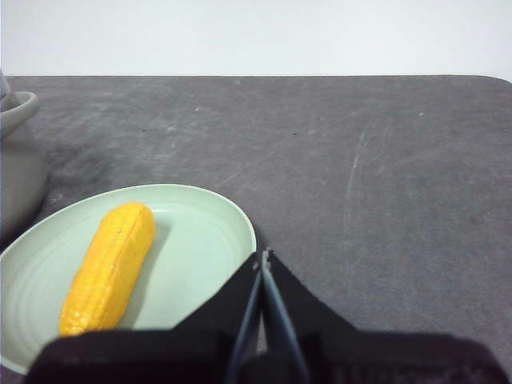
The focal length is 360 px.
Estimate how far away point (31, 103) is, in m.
0.292
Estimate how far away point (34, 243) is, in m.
0.304
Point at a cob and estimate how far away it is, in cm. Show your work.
Pixel: (110, 266)
Endpoints: (82, 261), (134, 283)
Apparent size = sqrt((134 - 82)^2 + (283 - 261)^2) = 56 px
Real size: about 3.9 cm
Depth = focal length * real size / apparent size = 360 * 3.9 / 56 = 25.1 cm
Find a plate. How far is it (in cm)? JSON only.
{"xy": [201, 241], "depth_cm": 32.0}
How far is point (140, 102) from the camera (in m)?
0.654
